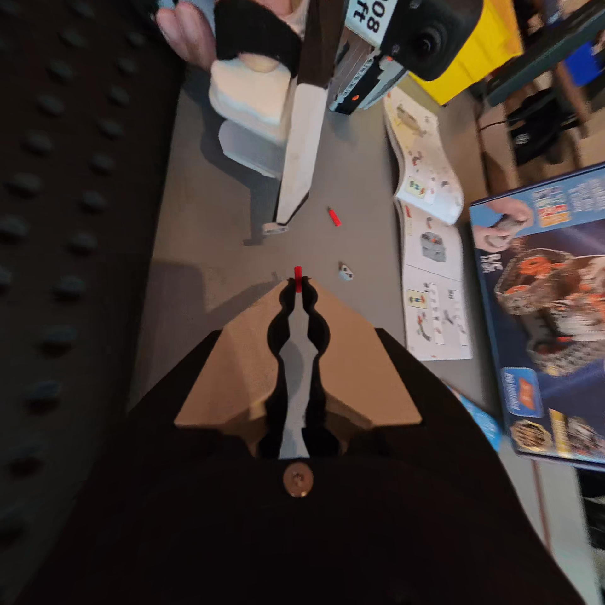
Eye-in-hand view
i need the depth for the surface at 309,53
11.9 cm.

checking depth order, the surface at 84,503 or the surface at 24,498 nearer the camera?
The surface at 84,503.

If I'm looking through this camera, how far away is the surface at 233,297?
17.2 cm.

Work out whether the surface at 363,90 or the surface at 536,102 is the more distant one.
The surface at 536,102.

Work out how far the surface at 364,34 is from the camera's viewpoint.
17.9 cm.

